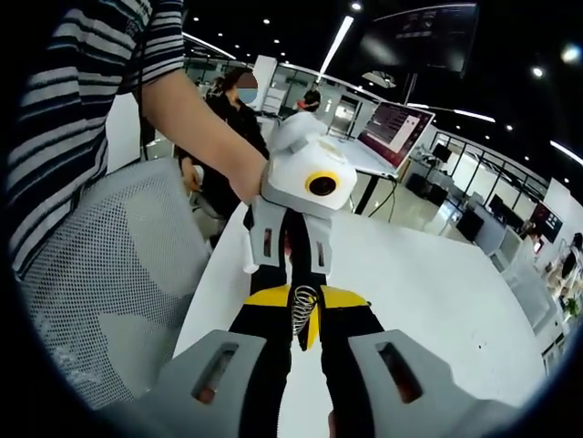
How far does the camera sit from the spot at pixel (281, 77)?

Looks like 447.5cm.

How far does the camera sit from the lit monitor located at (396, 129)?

Looks like 61.9cm.

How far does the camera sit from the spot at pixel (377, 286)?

Looks like 36.9cm.

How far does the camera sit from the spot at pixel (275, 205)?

Looks like 18.2cm.

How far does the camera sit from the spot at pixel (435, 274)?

Looks like 47.9cm.

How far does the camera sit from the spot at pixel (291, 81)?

Looks like 454.5cm.

